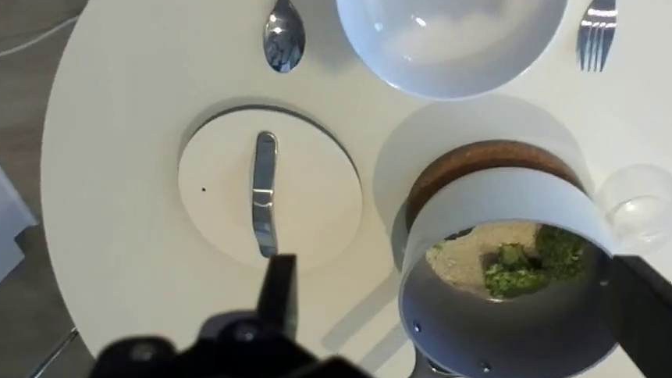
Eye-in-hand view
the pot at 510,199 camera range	0.482m
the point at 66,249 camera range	0.717m
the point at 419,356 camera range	0.567m
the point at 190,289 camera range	0.720m
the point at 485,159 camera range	0.549m
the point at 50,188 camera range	0.670m
